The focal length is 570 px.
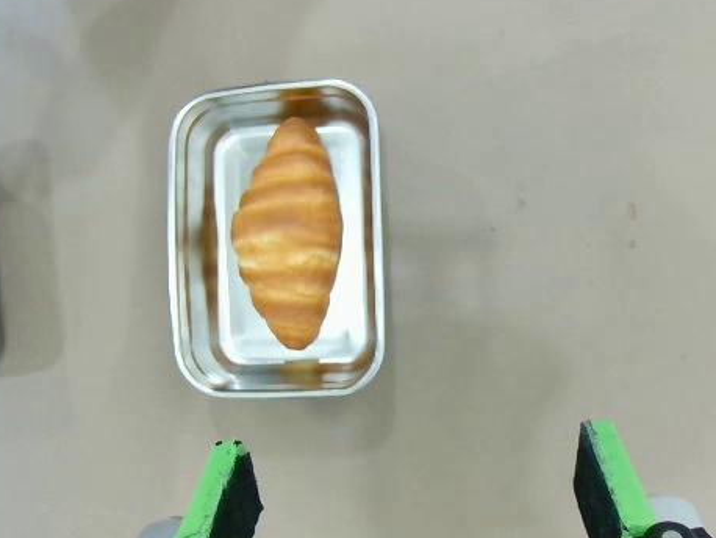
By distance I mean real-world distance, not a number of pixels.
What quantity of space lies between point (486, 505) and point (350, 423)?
0.11m

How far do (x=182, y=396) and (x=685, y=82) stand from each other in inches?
16.97

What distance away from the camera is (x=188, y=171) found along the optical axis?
374mm

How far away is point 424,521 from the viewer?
1.205 feet

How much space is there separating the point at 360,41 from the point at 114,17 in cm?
19.9

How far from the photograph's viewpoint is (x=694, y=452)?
0.35 meters

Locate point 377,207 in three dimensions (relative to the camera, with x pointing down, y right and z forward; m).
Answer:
(-0.039, 0.012, 0.355)

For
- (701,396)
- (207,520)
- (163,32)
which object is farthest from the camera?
(163,32)

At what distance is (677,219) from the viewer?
35.2 centimetres

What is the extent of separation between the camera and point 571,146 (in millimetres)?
360

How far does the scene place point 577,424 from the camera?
358 millimetres

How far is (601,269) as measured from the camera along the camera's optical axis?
1.172ft

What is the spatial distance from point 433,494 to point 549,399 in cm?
10.4

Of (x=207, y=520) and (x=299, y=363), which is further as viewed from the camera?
(x=299, y=363)

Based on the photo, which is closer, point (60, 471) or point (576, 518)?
point (576, 518)

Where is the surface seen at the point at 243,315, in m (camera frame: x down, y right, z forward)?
(0.030, -0.078, 0.377)

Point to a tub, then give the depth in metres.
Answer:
(197, 161), 0.379 metres

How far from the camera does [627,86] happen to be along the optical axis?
35.6 cm
